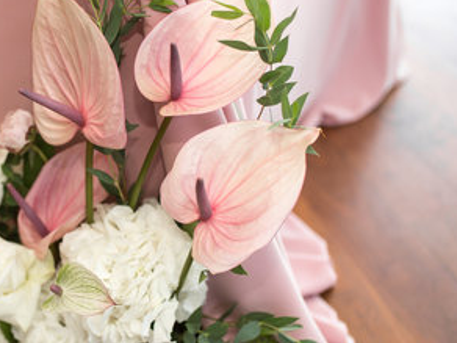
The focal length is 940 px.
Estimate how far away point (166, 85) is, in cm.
85.4
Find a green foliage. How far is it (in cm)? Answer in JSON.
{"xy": [266, 52], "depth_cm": 82.3}
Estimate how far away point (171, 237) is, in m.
0.91
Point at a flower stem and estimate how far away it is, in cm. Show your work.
Location: (149, 162)
Endpoints: (130, 205), (168, 116)
Apparent span = √((168 - 130)² + (205 - 116)²) = 97 px
Physical span ≈ 9.8 cm
Distance from the camera = focal length × physical span / apparent span = 940 × 9.8 / 97 = 95.0 cm
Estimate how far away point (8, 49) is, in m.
1.01
